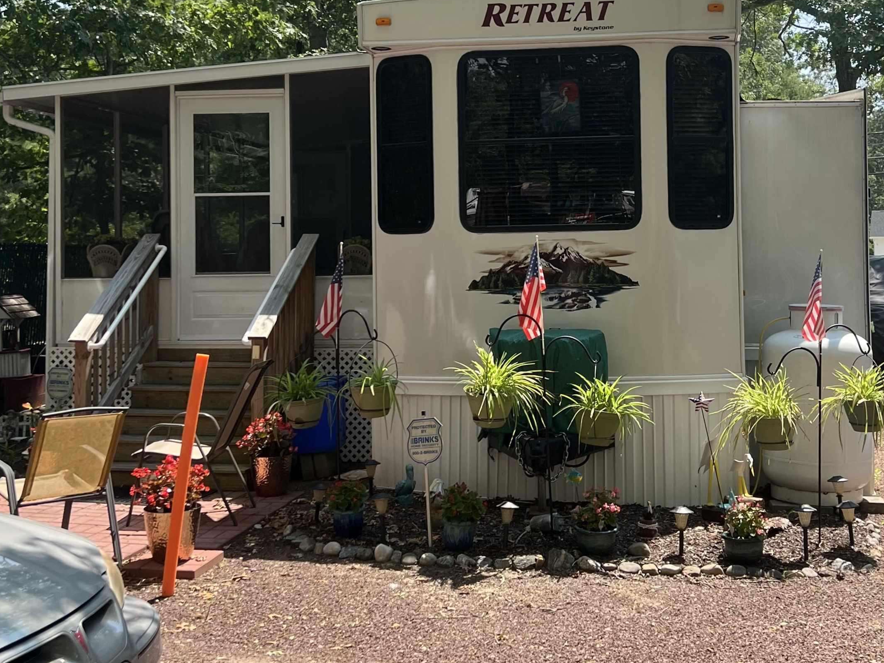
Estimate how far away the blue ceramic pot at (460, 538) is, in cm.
564.5
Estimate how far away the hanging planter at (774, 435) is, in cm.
575.8
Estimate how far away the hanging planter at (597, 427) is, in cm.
578.9
